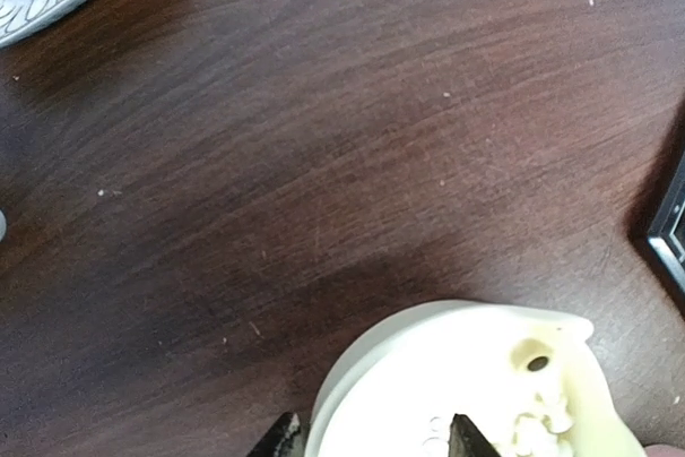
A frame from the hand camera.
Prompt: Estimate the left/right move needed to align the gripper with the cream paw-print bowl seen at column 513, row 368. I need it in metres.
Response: Estimate: 0.057 m to the right.

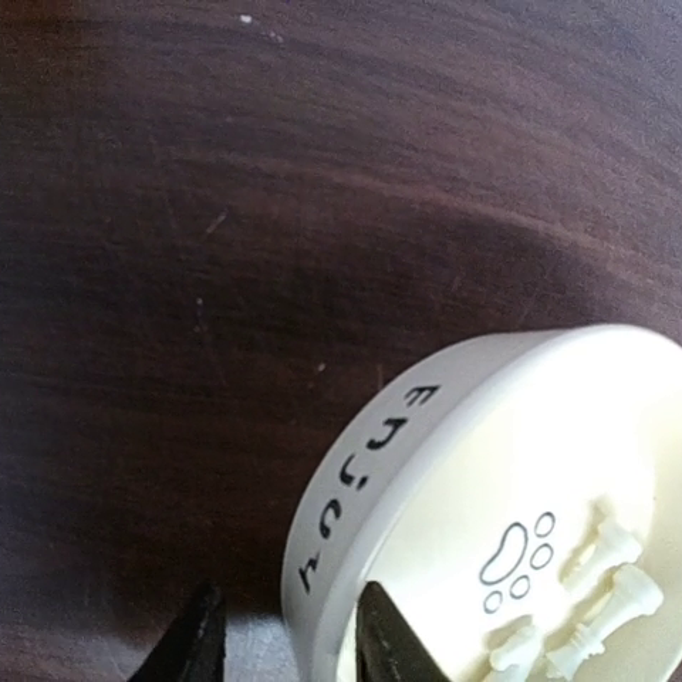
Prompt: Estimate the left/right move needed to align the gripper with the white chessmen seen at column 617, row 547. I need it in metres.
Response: Estimate: 0.094 m to the right.

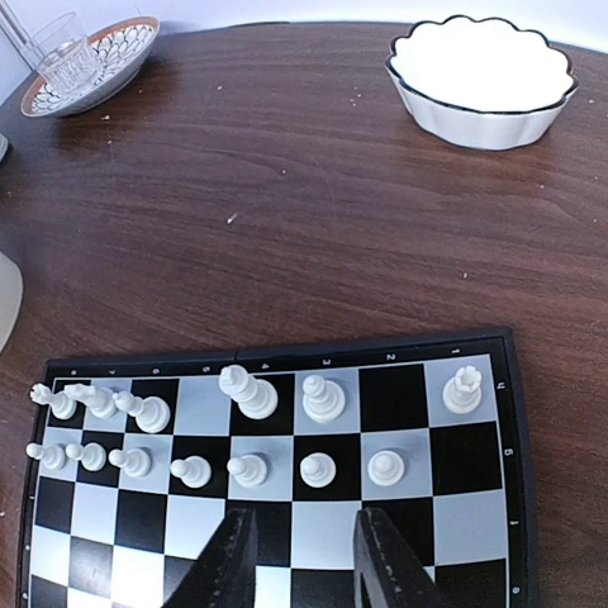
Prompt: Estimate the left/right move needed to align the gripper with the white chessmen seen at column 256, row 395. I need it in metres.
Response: Estimate: 0.021 m to the left.

